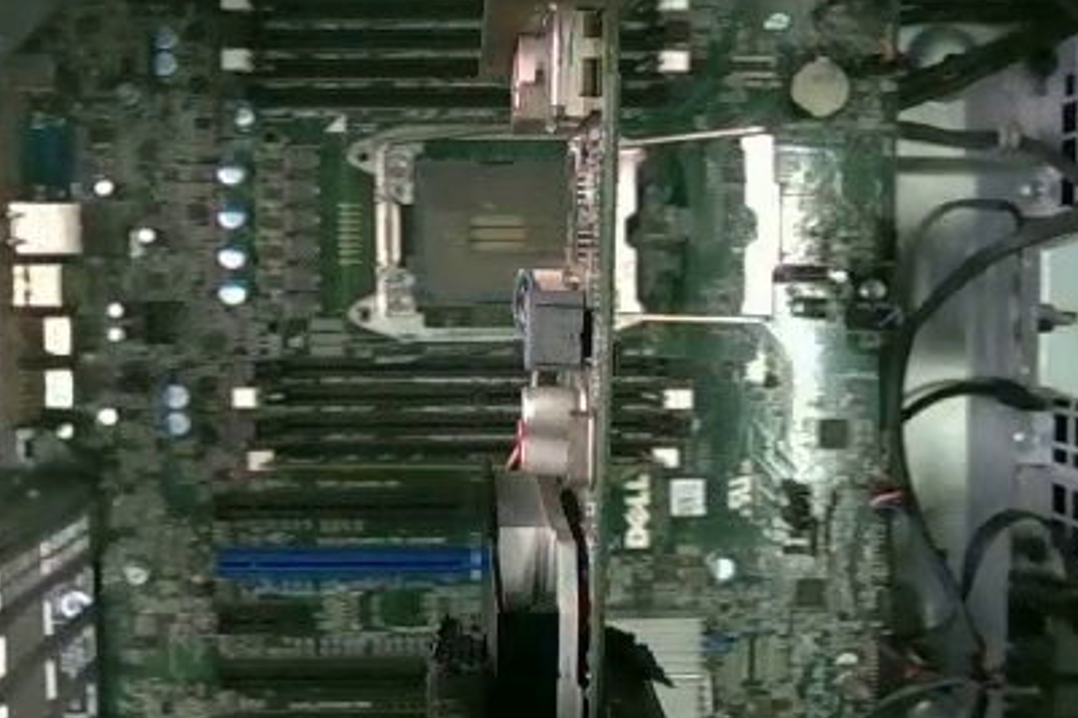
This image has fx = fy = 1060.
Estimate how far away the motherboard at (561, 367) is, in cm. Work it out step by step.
Real size ~ 29.7 cm
Opposite edges: (25, 367), (875, 367)
Apparent size = 875 - 25 = 850 px
Depth = focal length * real size / apparent size = 1060 * 29.7 / 850 = 37.0 cm
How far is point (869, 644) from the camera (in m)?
0.386
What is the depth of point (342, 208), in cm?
37.2
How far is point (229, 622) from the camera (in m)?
0.378
